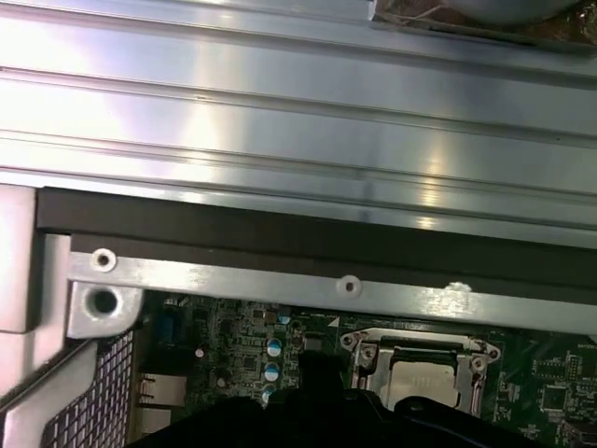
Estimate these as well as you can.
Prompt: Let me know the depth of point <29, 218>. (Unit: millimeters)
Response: It's roughly 72 millimeters from the lens.

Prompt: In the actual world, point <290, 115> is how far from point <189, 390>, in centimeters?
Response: roughly 18.5 centimeters

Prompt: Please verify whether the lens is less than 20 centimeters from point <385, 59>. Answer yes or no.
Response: No.

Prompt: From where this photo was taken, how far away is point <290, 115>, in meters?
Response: It's roughly 0.249 meters from the lens.

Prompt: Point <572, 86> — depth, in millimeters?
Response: About 257 millimeters.

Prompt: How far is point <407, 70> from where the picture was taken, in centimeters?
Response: Maybe 25.2 centimeters.

